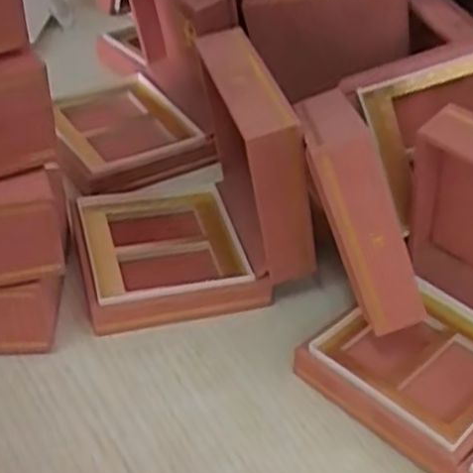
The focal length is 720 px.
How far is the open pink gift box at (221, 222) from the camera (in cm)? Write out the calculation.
Edge pixels: (210, 34), (208, 317)
Physical span: about 13.8 cm
Span in pixels = sqrt((210 - 208)^2 + (317 - 34)^2) = 283 px
Distance from the camera = focal length * physical span / span in pixels = 720 * 13.8 / 283 = 35.1 cm
